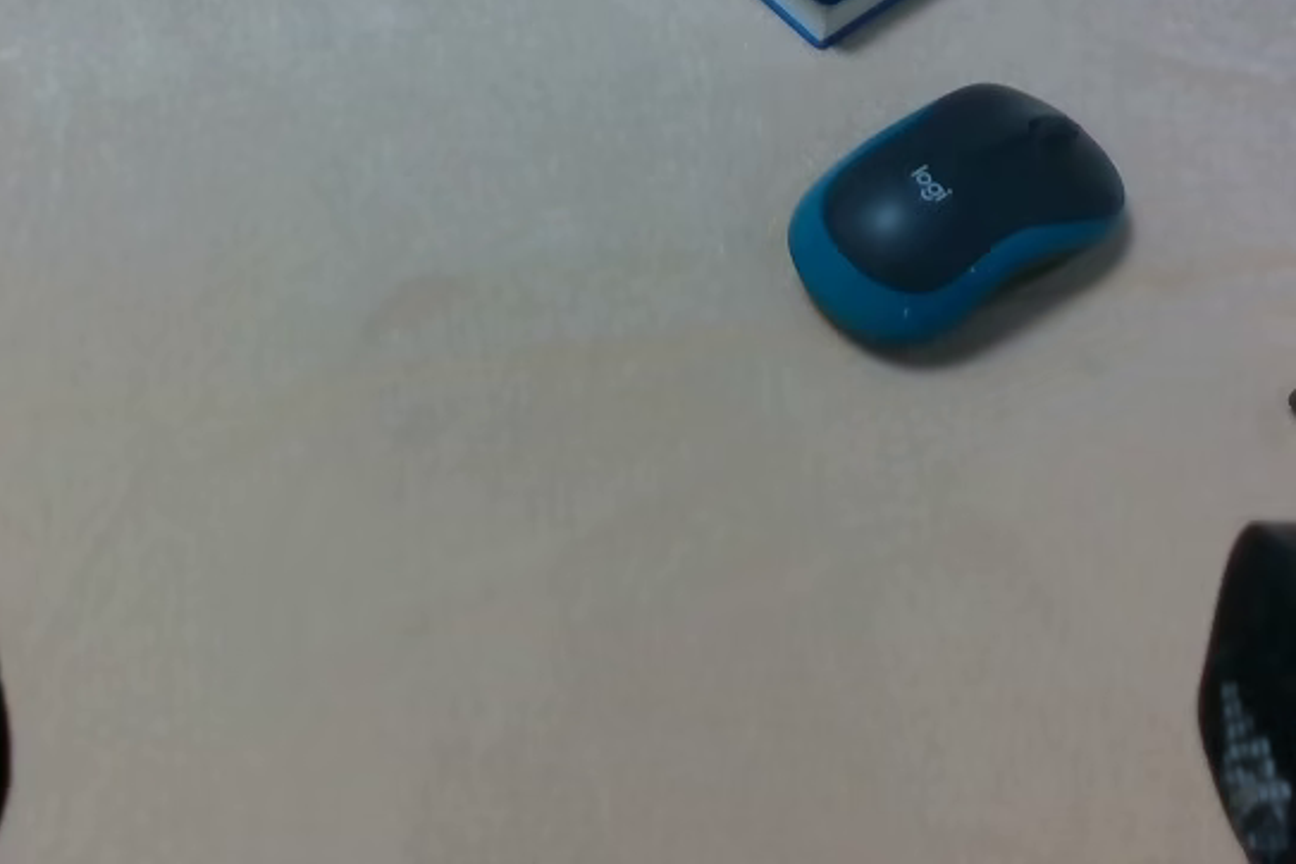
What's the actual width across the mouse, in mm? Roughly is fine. Just about 55 mm.
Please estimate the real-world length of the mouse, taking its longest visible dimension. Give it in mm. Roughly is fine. close to 87 mm
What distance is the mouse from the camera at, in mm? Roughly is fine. Roughly 379 mm.
